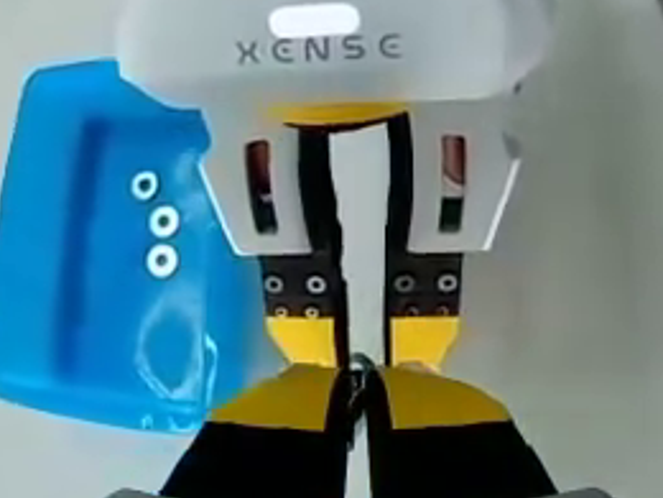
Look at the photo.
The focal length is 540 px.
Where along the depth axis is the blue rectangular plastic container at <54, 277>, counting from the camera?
10.4 in
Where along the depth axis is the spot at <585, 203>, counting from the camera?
9.7 in
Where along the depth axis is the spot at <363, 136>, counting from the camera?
10.6 in
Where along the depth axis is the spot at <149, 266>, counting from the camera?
10.4 in
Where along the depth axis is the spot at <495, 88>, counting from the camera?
2.4 in
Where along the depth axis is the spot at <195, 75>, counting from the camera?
2.4 in
